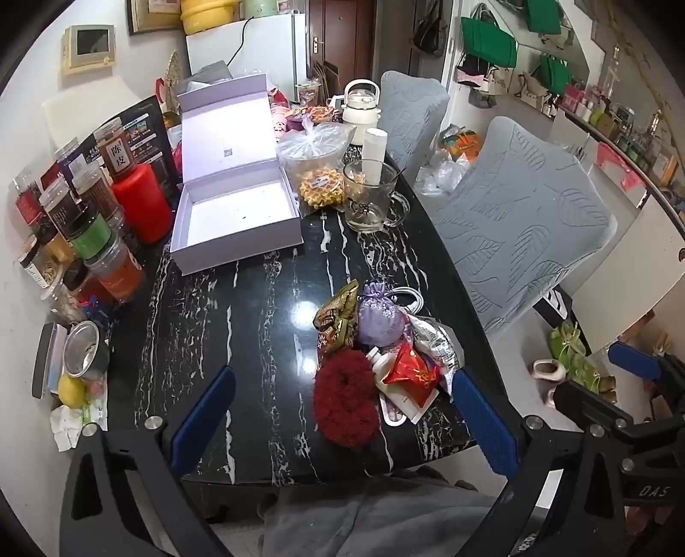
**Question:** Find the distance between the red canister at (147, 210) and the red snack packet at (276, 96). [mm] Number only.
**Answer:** 657

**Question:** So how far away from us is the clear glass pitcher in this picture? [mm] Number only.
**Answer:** 377

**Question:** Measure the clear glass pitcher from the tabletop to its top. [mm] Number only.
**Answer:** 109

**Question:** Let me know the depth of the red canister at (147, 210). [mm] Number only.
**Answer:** 389

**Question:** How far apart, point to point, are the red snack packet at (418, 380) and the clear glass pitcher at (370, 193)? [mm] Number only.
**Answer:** 271

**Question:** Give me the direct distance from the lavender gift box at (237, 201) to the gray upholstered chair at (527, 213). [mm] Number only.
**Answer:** 642

